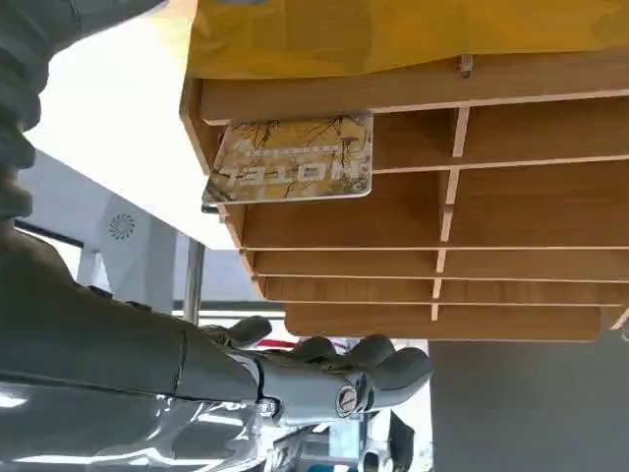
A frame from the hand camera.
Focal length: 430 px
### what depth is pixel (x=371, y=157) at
The depth is 13.9 cm.

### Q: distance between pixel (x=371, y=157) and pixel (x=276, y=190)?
3.3 cm

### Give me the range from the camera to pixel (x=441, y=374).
Pixel (x=441, y=374) sits about 33.3 cm away.

